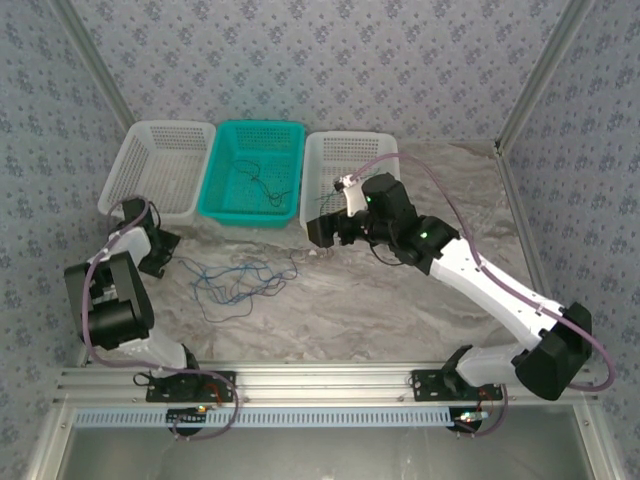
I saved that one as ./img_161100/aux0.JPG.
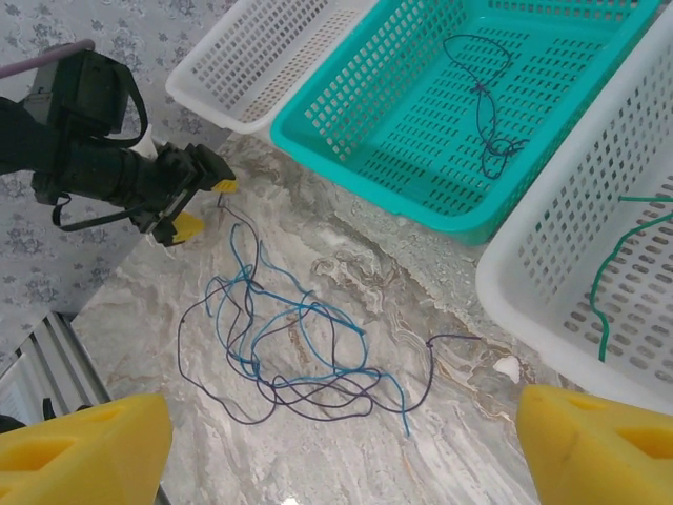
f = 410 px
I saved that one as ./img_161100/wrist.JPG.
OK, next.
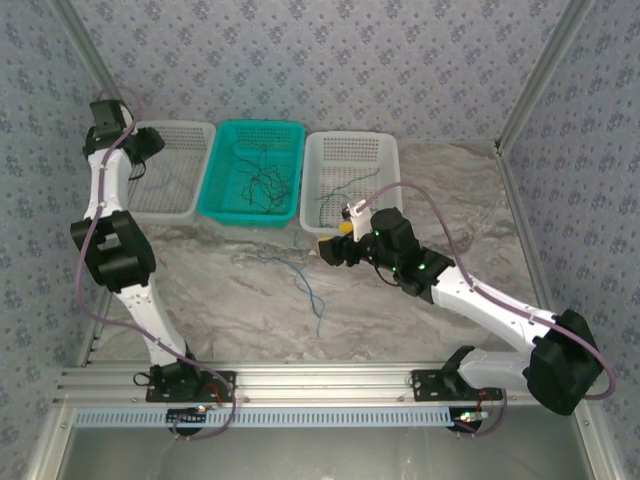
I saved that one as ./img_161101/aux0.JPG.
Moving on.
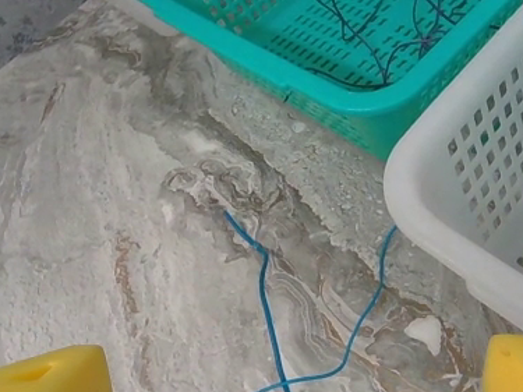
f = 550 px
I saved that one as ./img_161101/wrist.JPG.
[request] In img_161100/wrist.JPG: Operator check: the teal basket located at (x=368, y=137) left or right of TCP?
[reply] Right
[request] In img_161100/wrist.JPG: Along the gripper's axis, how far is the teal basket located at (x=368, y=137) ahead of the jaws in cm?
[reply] About 43.9 centimeters
